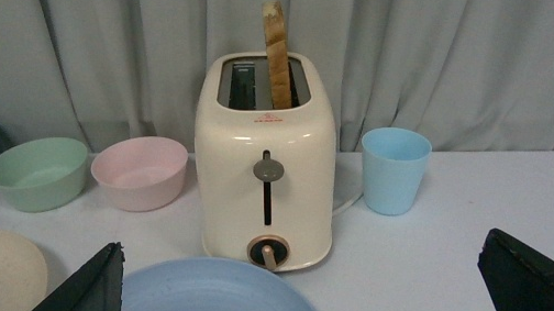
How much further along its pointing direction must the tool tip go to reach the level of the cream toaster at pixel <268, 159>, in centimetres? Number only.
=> 22.2
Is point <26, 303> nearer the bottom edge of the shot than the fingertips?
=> yes
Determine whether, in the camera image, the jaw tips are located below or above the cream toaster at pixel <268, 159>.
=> below
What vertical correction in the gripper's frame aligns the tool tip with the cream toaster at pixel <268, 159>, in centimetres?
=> down: 11.4
